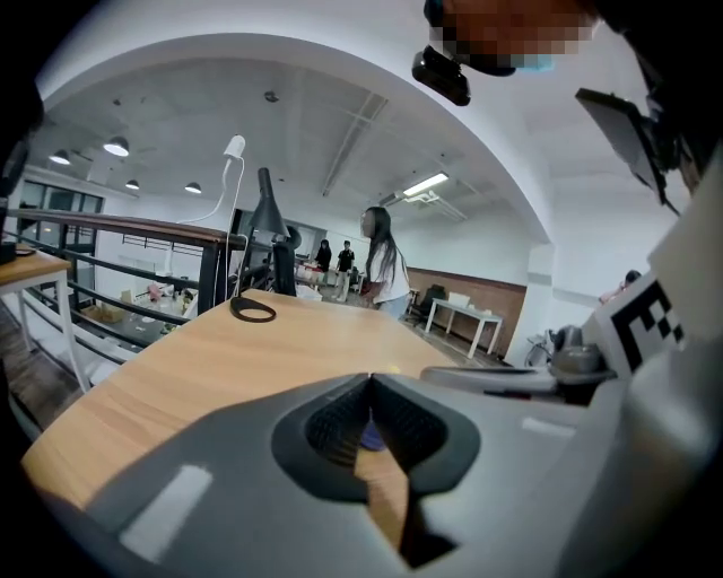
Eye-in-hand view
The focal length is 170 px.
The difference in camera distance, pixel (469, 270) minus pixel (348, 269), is -2.8 feet.
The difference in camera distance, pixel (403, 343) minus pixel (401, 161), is -7.7 feet.
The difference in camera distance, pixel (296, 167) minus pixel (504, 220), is 3.1 feet.
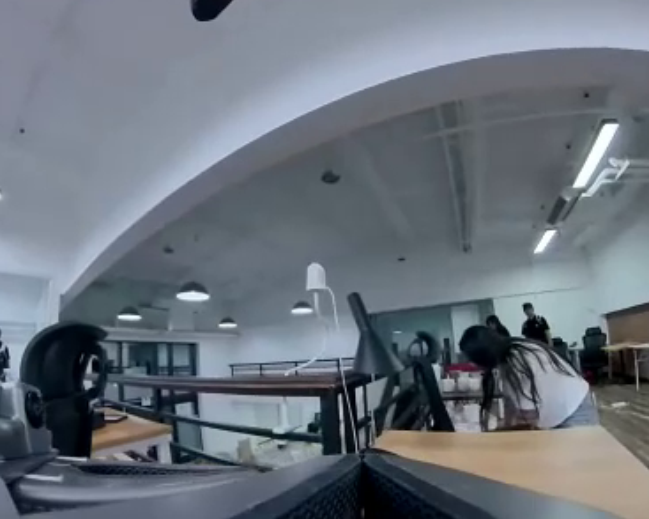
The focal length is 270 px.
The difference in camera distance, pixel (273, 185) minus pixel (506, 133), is 2.8 feet.
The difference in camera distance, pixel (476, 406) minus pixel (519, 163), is -5.5 feet.
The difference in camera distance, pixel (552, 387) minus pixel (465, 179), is -8.1 feet.
